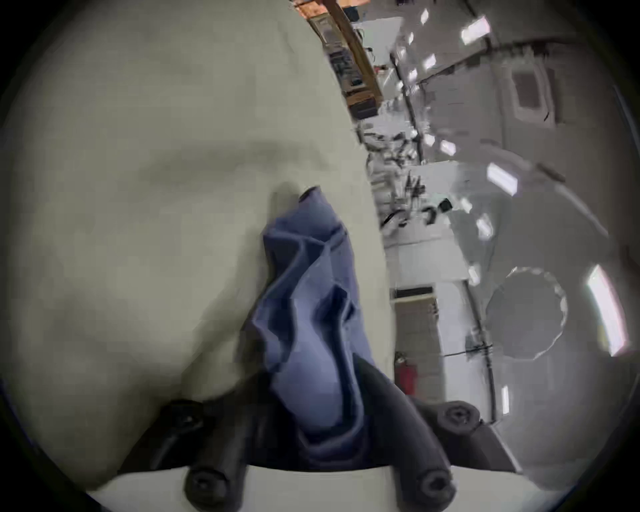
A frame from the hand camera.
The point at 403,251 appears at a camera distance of 3360 mm.
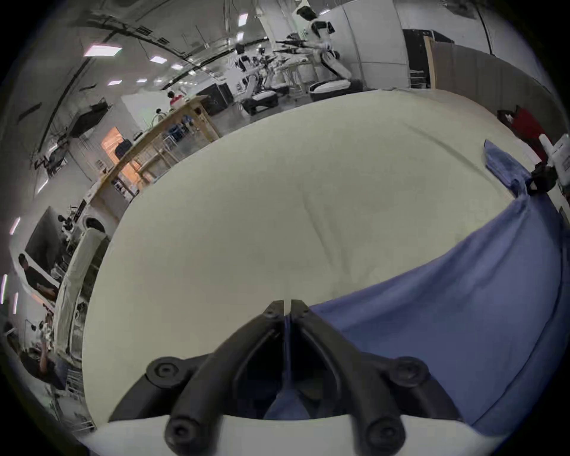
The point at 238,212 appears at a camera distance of 259 mm.
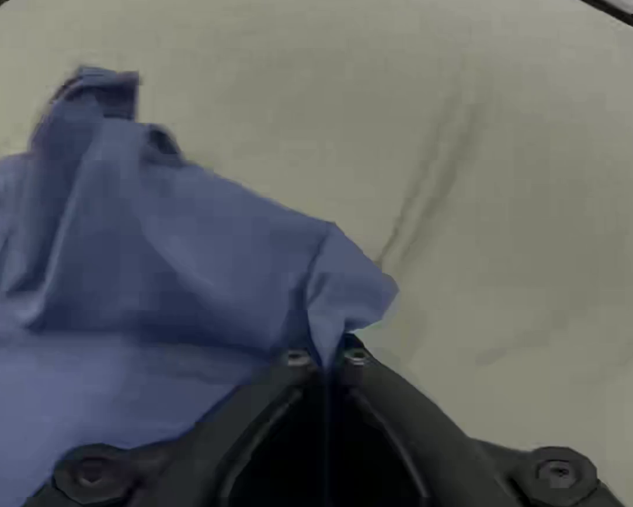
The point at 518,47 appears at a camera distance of 221 mm.
